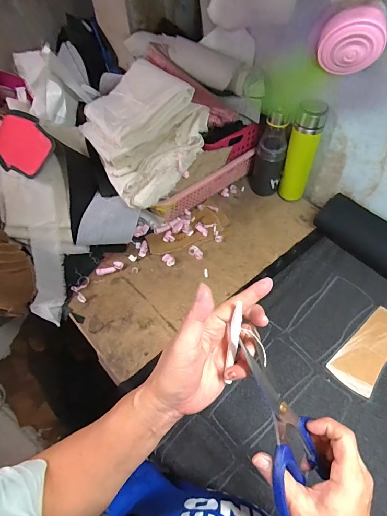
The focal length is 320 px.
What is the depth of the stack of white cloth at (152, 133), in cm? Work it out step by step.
Edge pixels: (104, 170), (193, 88)
True size ≈ 24.5 cm
Apparent size = √((193 − 104)² + (170 − 88)²) = 121 px
Distance = focal length × true size ÷ apparent size = 320 × 24.5 ÷ 121 = 64.8 cm
